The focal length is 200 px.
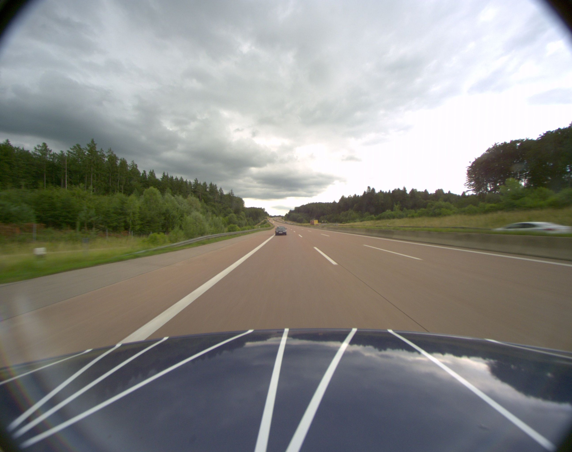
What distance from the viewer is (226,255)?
11583 mm

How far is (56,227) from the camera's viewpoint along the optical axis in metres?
29.8

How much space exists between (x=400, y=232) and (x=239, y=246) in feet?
46.8

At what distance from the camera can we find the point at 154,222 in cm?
4458

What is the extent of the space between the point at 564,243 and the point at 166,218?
58681 millimetres

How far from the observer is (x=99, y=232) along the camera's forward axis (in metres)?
30.2

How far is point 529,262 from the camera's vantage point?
7586mm

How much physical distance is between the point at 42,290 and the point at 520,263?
52.5ft

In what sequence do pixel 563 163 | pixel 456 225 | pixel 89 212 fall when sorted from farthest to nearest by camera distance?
pixel 563 163, pixel 456 225, pixel 89 212

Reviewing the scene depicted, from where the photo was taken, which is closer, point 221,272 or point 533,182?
point 221,272

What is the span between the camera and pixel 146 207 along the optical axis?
4512 centimetres

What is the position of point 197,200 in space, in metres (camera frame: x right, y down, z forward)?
(-29.58, -9.12, 65.98)

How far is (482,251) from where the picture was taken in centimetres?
1017

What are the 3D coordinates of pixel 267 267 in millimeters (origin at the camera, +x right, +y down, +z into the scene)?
(-793, 1565, 8029)

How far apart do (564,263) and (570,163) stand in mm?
92989

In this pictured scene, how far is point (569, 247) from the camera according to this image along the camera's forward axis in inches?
282

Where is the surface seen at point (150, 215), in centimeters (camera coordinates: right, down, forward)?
(-2941, -275, 4320)

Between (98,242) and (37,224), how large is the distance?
5736 mm

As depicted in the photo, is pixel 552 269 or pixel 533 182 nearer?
pixel 552 269

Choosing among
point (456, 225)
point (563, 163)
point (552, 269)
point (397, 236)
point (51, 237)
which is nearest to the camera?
point (552, 269)

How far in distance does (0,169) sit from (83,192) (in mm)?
72492

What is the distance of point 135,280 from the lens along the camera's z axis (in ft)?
21.9

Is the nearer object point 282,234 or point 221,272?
point 221,272
